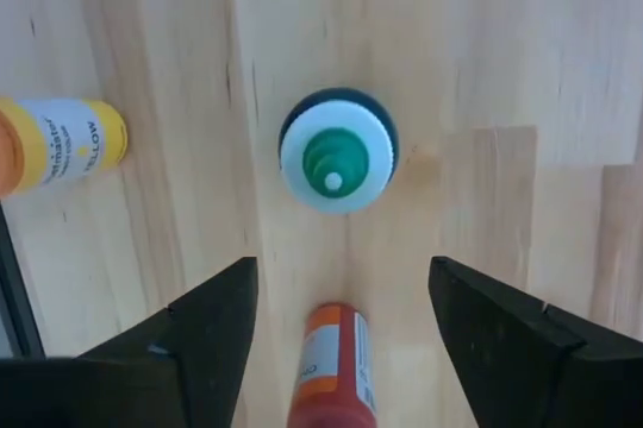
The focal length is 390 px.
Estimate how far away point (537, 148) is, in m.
0.177
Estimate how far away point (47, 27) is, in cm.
17.9
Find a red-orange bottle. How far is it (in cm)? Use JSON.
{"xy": [334, 364], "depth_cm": 15.9}
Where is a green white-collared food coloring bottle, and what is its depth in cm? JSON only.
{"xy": [337, 150], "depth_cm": 13.1}
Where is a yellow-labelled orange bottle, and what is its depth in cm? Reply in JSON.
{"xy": [39, 140], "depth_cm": 13.6}
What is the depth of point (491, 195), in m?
0.184
